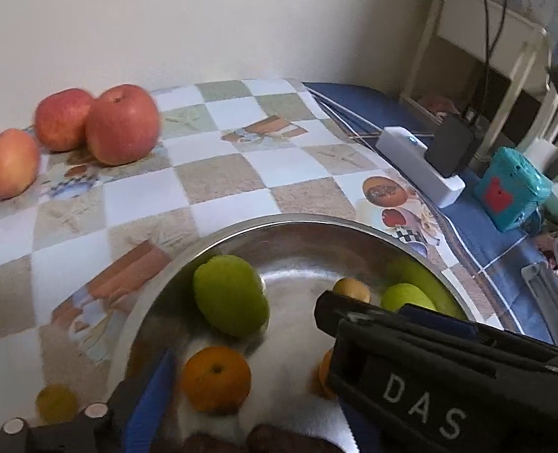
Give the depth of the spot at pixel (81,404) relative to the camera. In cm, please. The spot at pixel (81,404) sits about 12.5 centimeters away.
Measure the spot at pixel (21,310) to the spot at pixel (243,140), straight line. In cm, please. Straight line: 26.4 centimeters.
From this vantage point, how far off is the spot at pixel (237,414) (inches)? Somewhere near 5.6 inches.
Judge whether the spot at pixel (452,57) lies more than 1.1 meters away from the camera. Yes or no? no
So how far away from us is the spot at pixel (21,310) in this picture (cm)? About 14.8 centimeters from the camera.
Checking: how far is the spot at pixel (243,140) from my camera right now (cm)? It's roughly 31.8 centimeters from the lens.
